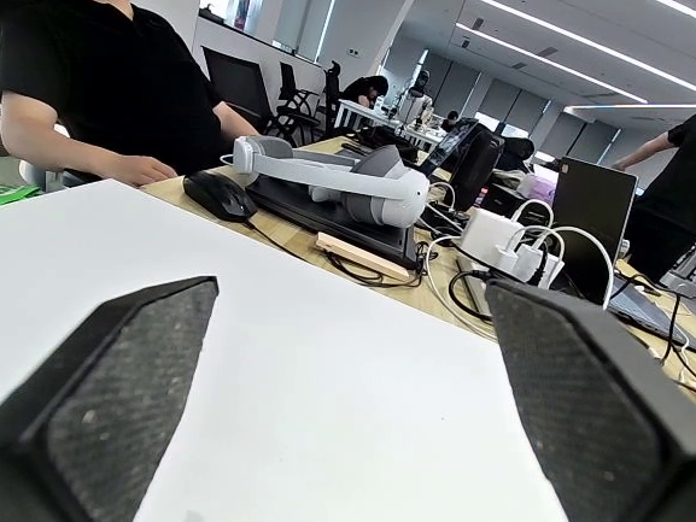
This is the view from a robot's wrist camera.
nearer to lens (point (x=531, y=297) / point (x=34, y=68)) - point (x=531, y=297)
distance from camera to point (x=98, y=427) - 5 cm
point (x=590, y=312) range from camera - 7 cm
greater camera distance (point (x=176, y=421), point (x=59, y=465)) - point (x=176, y=421)
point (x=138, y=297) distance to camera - 7 cm
